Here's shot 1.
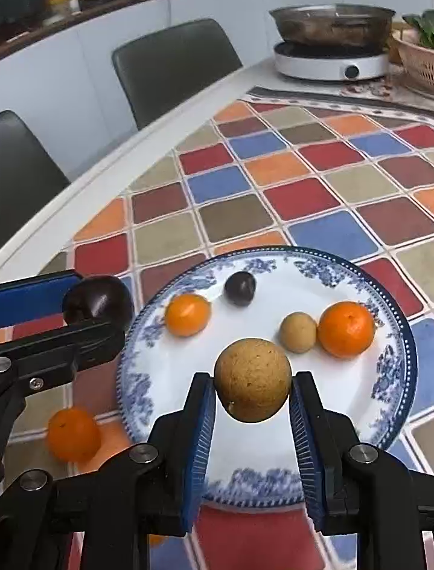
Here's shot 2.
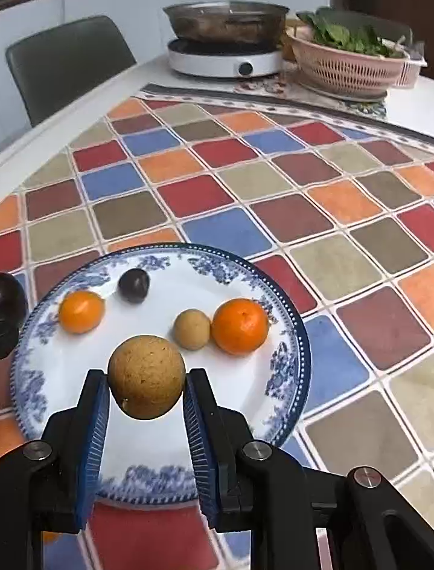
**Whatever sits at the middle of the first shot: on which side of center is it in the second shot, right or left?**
left

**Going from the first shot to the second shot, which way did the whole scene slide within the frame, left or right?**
left

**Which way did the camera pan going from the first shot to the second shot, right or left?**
right

